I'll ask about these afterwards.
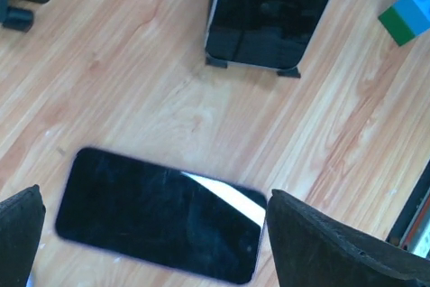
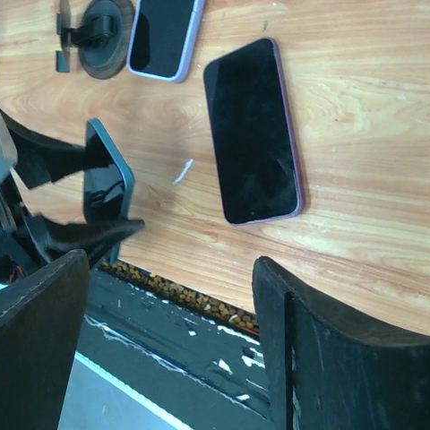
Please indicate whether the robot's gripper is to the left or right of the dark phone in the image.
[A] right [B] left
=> A
